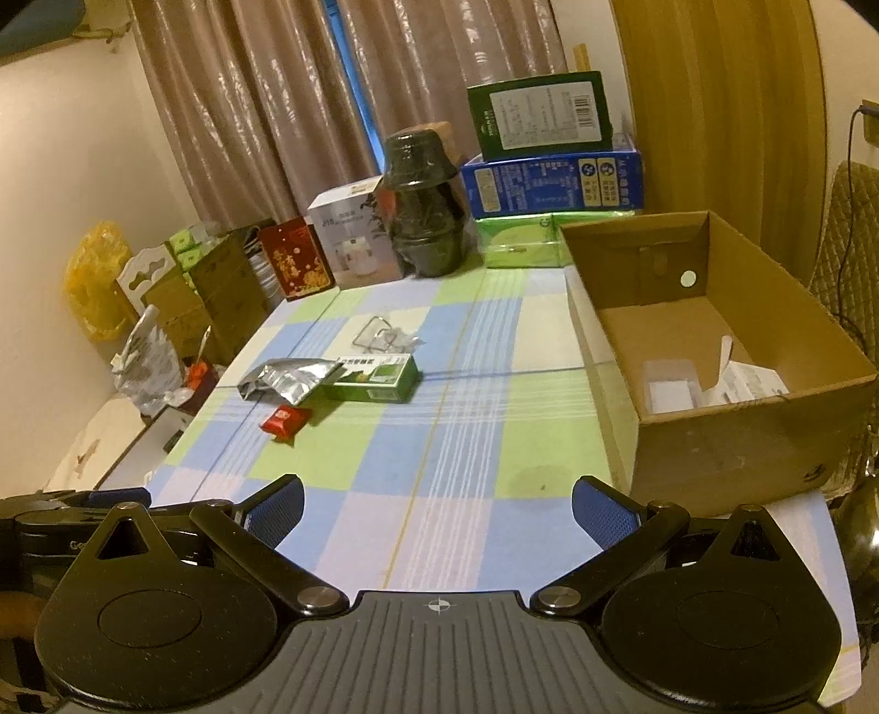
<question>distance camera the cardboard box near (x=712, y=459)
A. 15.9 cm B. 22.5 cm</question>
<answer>B.</answer>
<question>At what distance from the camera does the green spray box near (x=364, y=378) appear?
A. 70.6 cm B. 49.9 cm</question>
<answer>B.</answer>
